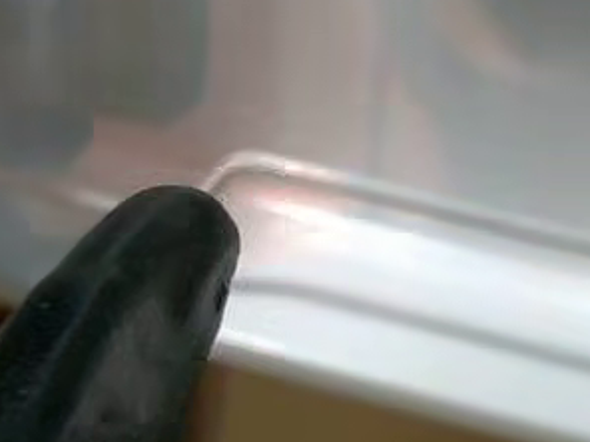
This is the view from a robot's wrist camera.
In this picture, how far from the camera is pixel (547,251)? Tell me briefly.
Roughly 248mm.
depth from camera for pixel (471,170)
Tell me briefly.
Approximately 259mm.
In this picture, how far from the camera is pixel (309,152)? Tell me briefly.
Estimated at 275mm.
I want to know how far pixel (361,54) is from the camera. Tell me briefly.
Estimated at 256mm.
